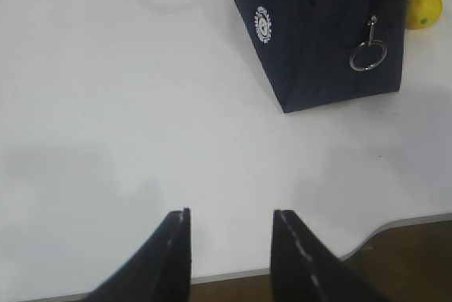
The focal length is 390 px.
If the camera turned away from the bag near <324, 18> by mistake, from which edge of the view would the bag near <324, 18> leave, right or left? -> Right
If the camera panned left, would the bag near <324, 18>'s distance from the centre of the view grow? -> Yes
